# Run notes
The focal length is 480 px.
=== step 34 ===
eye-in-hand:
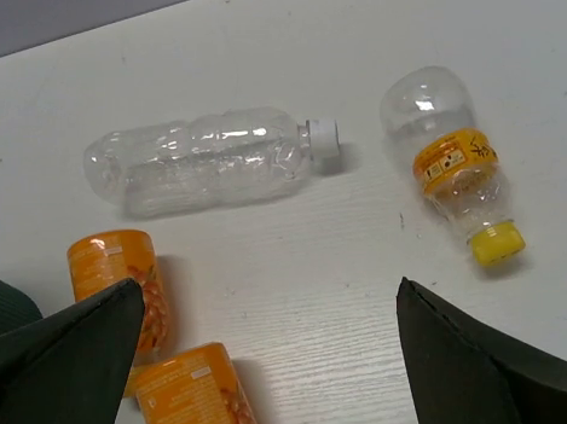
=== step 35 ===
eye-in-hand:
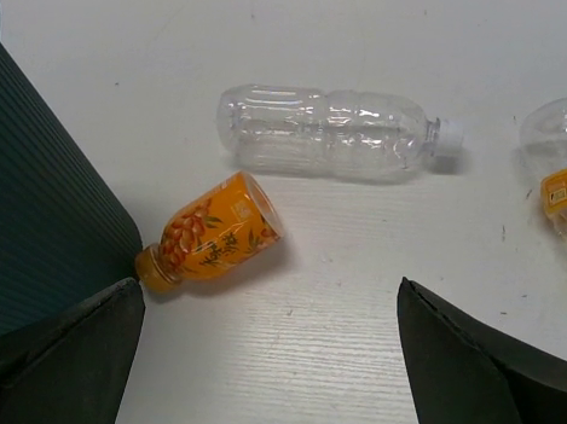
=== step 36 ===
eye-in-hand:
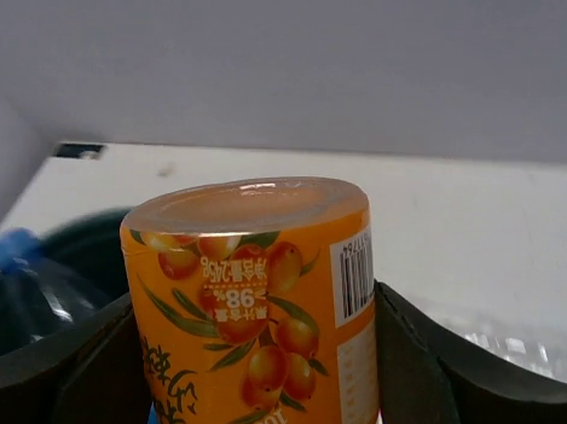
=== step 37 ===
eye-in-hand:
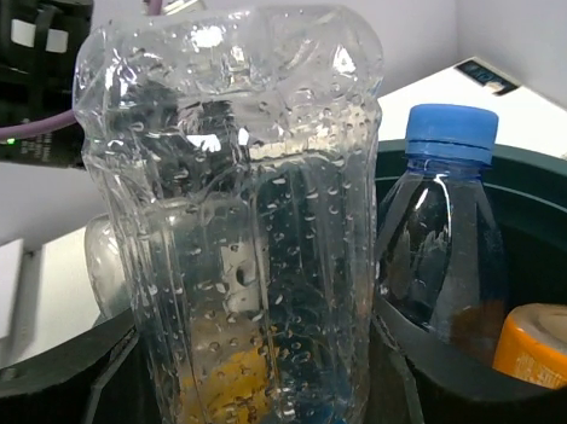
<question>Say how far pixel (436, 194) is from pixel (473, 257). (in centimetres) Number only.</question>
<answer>2.9</answer>
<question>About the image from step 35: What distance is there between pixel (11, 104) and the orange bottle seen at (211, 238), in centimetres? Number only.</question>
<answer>15.4</answer>
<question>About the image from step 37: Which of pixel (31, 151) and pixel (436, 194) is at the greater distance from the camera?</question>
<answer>pixel (31, 151)</answer>
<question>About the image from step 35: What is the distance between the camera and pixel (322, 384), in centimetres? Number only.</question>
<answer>35.0</answer>
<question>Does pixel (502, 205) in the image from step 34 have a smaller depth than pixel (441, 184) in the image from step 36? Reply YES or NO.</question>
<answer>YES.</answer>
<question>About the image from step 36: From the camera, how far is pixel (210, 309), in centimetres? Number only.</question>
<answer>9.8</answer>
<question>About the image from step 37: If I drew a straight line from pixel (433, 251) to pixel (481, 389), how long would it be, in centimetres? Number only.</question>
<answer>12.0</answer>
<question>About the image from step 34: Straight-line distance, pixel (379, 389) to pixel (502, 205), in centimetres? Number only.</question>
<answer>15.2</answer>
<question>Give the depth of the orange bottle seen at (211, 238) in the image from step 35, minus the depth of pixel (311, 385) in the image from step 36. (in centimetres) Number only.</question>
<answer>24.6</answer>
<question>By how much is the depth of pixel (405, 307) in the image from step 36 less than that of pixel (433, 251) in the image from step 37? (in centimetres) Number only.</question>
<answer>6.4</answer>
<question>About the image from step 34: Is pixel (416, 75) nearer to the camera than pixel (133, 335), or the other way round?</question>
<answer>pixel (133, 335)</answer>
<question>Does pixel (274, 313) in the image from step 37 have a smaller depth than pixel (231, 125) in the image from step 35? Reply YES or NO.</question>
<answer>YES.</answer>
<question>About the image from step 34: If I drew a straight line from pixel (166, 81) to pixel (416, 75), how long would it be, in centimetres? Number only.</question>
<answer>27.2</answer>
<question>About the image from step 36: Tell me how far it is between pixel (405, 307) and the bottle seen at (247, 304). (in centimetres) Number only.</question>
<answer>4.3</answer>
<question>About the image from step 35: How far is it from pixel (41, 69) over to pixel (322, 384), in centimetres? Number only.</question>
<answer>49.5</answer>
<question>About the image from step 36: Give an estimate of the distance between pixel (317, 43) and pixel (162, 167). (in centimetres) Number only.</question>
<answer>33.2</answer>
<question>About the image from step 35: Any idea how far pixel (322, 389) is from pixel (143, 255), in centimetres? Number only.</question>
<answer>17.5</answer>
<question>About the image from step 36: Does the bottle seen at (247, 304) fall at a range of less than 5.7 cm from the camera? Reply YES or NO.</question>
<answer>NO.</answer>
